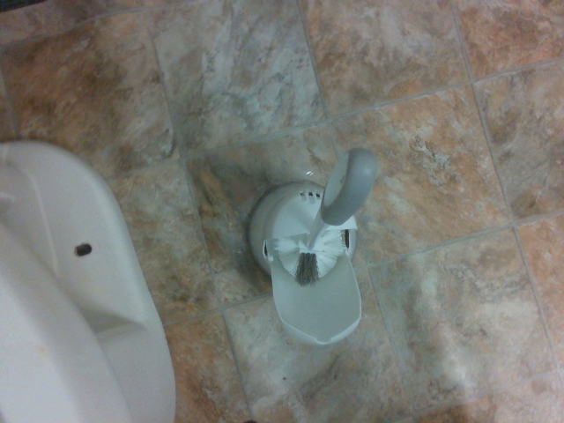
Is the separation between pixel (249,340) and the camera under 36 in? Return a boolean.
true
Is the separation between pixel (536,89) and the camera under 50 in? Return a boolean.
true
Is the separation between pixel (167,267) and the camera under 40 in? Return a boolean.
true
Is the separation between pixel (382,212) and the camera under 70 in? Return a boolean.
true
Is the separation between pixel (409,311) and the camera under 10 in? Return a boolean.
false
Is the separation between pixel (430,230) and the camera under 14 in? Return a boolean.
false
Does pixel (506,389) lie beyond 10 in of the camera? Return a boolean.
true
